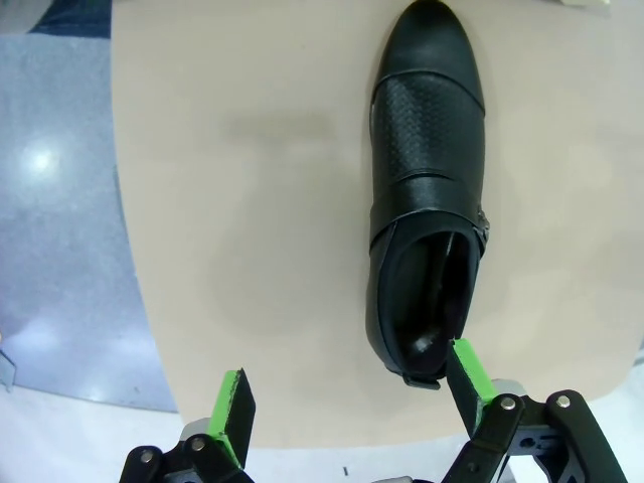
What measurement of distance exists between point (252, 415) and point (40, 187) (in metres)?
1.58

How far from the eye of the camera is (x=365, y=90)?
0.854 feet

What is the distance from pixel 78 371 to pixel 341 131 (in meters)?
1.91

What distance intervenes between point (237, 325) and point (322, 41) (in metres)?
0.25

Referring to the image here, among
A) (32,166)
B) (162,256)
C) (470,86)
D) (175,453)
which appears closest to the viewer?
(175,453)

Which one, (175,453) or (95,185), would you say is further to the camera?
(95,185)

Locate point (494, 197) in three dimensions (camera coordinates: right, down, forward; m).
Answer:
(0.146, -0.043, 0.288)

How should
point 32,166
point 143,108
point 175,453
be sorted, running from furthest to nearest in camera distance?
point 32,166 → point 143,108 → point 175,453

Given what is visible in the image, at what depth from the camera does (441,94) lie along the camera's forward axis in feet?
0.72

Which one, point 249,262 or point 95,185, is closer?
point 249,262

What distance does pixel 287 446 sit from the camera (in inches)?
14.92

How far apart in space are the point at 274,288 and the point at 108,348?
5.051 ft

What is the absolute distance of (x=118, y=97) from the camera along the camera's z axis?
0.26 meters

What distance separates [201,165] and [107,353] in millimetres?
1595

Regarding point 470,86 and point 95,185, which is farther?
point 95,185

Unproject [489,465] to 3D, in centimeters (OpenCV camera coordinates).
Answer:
(4.0, 5.3, 7.2)

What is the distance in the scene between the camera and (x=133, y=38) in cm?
23.9

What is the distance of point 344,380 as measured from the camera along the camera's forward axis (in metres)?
0.35

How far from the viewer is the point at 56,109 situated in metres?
1.07

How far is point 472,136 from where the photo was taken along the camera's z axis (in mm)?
227

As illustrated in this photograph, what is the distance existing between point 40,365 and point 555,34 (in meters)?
2.33

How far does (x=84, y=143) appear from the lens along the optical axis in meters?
1.12

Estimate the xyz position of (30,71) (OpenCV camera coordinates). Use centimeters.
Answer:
(-118.5, -70.9, 100.0)
